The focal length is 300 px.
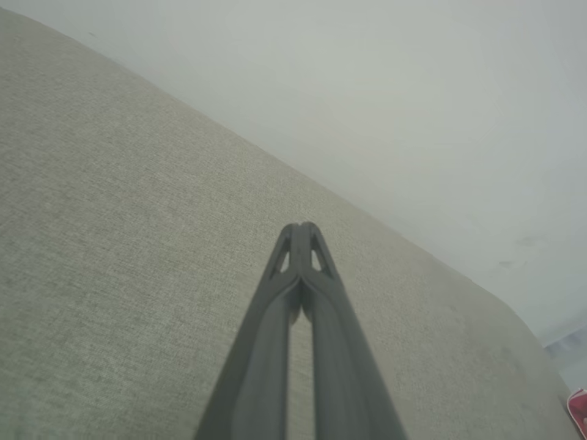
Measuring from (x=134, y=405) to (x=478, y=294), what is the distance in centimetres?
53.9

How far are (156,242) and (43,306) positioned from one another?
7.5cm

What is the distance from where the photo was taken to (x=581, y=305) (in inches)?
35.86

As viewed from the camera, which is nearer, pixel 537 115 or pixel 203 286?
pixel 203 286

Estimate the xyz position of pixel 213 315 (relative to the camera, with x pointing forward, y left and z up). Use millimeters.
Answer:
(211, 54, -65)

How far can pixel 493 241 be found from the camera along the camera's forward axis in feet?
2.54

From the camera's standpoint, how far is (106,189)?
0.23 meters

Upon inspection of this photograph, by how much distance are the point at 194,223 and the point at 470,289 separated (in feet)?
1.57

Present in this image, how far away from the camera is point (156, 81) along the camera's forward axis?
600 millimetres

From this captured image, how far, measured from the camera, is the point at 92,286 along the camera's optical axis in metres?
0.18

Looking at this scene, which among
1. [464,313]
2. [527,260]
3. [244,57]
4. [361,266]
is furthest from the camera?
[527,260]

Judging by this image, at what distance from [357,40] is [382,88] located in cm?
10.1

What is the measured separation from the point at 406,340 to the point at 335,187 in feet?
1.47

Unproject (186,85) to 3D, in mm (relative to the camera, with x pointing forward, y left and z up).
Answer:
(601, 211, 267)

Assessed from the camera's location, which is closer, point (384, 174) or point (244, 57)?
point (244, 57)

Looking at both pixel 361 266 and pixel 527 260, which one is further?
pixel 527 260

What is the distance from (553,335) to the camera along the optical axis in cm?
101.4

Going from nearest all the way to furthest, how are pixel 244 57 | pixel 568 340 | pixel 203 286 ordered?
pixel 203 286
pixel 244 57
pixel 568 340

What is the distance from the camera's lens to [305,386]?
0.21 metres

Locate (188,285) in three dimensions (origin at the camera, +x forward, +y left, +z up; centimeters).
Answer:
(21.5, 7.3, -4.5)

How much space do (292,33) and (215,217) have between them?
16.70 inches

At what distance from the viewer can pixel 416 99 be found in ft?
1.88

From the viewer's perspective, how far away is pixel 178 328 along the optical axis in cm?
19.3
